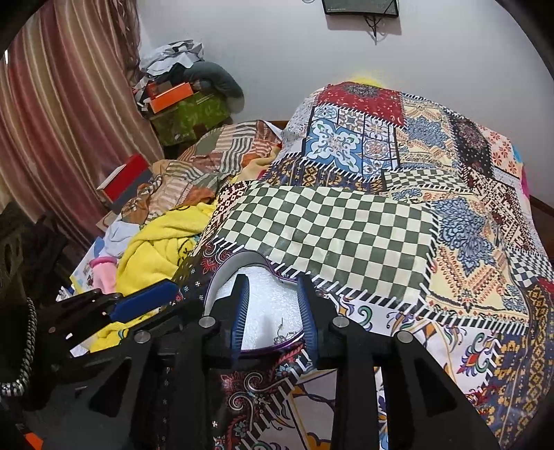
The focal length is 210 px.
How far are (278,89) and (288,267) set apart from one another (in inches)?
55.28

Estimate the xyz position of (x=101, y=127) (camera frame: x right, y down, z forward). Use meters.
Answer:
(-1.220, -0.738, 1.058)

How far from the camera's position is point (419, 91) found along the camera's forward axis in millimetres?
810

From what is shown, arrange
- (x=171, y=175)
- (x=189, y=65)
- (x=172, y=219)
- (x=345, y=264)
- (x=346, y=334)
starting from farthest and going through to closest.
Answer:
(x=189, y=65)
(x=171, y=175)
(x=172, y=219)
(x=345, y=264)
(x=346, y=334)

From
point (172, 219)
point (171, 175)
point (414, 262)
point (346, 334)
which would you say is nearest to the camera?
point (346, 334)

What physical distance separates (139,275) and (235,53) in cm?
147.5

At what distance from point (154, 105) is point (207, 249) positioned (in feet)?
4.207

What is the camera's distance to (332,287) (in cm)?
19.7

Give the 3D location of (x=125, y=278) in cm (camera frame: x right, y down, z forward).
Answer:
(-28.1, 9.5, 33.8)

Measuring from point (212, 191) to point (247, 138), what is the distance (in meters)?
0.329

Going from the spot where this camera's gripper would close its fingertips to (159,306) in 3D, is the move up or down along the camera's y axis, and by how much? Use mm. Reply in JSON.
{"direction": "down", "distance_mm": 21}

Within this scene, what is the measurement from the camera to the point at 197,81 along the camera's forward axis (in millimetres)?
1087

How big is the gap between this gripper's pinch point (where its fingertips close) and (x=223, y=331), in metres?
0.056

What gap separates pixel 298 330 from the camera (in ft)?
0.503

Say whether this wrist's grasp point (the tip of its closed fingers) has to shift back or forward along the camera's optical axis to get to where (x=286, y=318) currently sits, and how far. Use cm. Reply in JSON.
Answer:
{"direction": "forward", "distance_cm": 3.7}

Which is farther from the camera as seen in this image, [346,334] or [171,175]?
[171,175]

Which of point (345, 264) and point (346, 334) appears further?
point (345, 264)

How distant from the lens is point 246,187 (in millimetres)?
347

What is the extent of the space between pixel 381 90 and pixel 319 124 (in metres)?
0.283

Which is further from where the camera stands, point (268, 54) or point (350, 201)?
point (268, 54)

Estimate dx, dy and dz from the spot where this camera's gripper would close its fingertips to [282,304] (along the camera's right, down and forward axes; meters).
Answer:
(0.009, 0.029, 0.049)

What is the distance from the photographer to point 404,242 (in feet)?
0.584

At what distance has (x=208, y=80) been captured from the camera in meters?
1.128

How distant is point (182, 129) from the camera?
4.063ft

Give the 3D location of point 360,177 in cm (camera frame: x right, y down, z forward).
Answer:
(17.6, -10.0, 38.5)

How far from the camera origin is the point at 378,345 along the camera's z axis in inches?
2.59

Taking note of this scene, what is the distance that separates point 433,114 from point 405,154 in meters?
0.218
